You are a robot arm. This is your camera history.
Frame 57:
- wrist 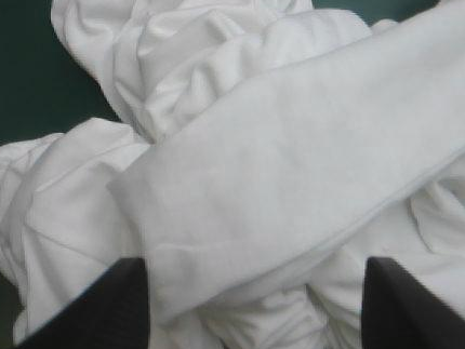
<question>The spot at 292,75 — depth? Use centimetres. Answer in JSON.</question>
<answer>{"value_cm": 18.4}</answer>
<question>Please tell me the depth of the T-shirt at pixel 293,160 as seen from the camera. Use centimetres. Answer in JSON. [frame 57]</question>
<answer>{"value_cm": 17.9}</answer>
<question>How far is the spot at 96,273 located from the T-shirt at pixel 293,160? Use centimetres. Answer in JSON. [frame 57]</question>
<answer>{"value_cm": 8.5}</answer>
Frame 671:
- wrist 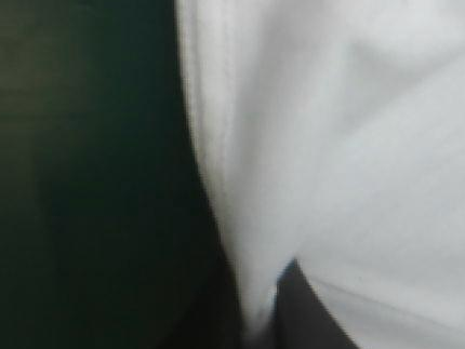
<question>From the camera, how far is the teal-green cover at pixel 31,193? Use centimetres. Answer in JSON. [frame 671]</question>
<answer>{"value_cm": 12.1}</answer>
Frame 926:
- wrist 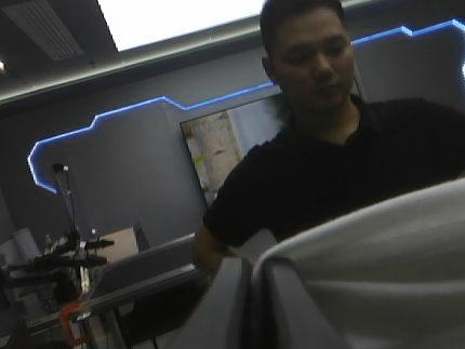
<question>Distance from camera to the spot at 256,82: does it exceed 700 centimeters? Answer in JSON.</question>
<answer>{"value": false}</answer>
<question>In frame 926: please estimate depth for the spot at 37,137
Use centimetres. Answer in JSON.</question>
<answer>{"value_cm": 364.3}</answer>
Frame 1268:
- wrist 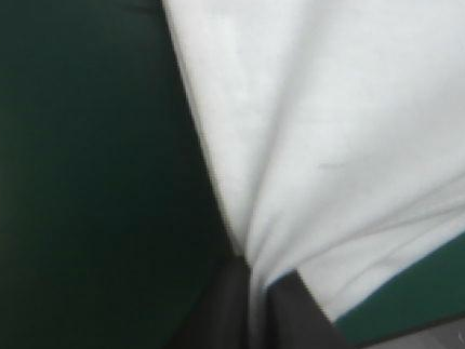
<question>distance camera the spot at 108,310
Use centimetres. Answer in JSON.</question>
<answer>{"value_cm": 17.1}</answer>
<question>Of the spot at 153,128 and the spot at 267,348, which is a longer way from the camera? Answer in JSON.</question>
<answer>{"value": "spot at 153,128"}</answer>
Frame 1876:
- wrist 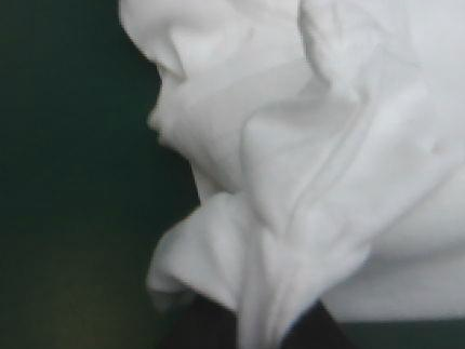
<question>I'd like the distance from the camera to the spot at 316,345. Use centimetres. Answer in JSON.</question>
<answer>{"value_cm": 8.2}</answer>
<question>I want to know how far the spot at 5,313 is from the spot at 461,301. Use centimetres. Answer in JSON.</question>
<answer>{"value_cm": 17.1}</answer>
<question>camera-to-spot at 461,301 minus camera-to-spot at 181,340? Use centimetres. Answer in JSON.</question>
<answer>{"value_cm": 9.8}</answer>
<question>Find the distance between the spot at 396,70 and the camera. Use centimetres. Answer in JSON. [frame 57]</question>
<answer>{"value_cm": 18.5}</answer>
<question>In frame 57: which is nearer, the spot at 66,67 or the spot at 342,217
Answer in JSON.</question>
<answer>{"value": "spot at 342,217"}</answer>
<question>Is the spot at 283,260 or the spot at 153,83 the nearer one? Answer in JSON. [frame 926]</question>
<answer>{"value": "spot at 283,260"}</answer>
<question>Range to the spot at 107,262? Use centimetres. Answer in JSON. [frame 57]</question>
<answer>{"value_cm": 20.3}</answer>
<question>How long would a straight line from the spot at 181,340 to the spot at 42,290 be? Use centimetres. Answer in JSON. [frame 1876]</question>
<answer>{"value_cm": 14.9}</answer>
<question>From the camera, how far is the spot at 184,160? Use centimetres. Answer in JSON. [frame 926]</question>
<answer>{"value_cm": 366.9}</answer>
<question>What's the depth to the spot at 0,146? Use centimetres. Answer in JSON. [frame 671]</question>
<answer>{"value_cm": 11.6}</answer>
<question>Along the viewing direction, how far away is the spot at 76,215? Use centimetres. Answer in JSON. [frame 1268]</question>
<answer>{"value_cm": 16.4}</answer>
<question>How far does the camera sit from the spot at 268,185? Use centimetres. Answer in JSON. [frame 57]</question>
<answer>{"value_cm": 17.8}</answer>
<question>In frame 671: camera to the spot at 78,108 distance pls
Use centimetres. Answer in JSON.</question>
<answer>{"value_cm": 11.0}</answer>
